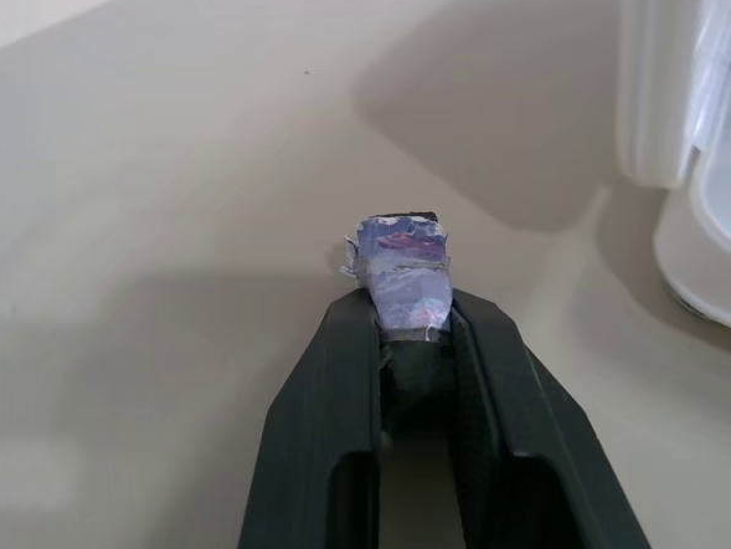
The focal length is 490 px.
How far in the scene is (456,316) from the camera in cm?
8.0

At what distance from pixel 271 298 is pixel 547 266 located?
0.207 feet

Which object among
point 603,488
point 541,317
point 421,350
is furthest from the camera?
point 541,317

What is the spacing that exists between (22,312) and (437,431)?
96mm

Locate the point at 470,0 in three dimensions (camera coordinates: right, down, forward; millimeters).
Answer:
(45, -118, 209)

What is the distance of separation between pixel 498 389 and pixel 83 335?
0.294 feet

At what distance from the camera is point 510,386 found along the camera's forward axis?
0.065m

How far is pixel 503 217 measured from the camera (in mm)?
122

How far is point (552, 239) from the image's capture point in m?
0.116

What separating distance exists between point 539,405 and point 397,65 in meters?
0.148

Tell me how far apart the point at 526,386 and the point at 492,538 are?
0.069ft

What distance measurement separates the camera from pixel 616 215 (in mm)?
120

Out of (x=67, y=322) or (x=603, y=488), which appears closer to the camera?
(x=603, y=488)

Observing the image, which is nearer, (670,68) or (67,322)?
(670,68)

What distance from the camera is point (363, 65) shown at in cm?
17.9

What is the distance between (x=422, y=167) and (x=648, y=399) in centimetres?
8.2

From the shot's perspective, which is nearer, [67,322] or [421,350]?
[421,350]

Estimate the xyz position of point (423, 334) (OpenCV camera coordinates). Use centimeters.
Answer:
(0.9, 1.0, 8.0)

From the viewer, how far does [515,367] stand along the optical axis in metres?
0.068

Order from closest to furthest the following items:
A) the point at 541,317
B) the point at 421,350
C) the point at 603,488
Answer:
the point at 603,488, the point at 421,350, the point at 541,317

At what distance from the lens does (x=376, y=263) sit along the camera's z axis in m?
0.091

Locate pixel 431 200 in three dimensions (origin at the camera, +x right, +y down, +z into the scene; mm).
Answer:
(17, -19, 130)

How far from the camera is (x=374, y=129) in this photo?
6.05 inches
